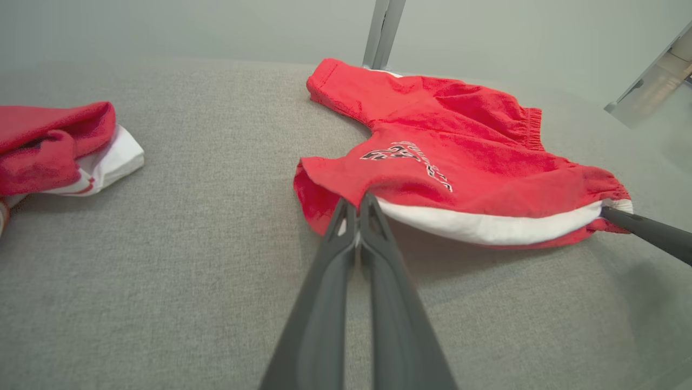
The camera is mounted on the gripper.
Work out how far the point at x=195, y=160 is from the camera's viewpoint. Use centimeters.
Judging by eye, the point at x=195, y=160 is 23.6 cm from the camera.

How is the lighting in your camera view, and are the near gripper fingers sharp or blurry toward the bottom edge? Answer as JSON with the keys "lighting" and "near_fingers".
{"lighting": "bright and even", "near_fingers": "blurry"}

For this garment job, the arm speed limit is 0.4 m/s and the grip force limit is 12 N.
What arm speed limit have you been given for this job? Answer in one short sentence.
My arm speed limit is 0.4 m/s.

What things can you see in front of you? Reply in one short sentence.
I can see a red and white garment, another red and white piece of fabric at the left, a grey surface, and dark gripper tips.

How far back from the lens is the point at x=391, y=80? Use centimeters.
The point at x=391, y=80 is at a depth of 35.4 cm.

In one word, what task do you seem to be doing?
Folding

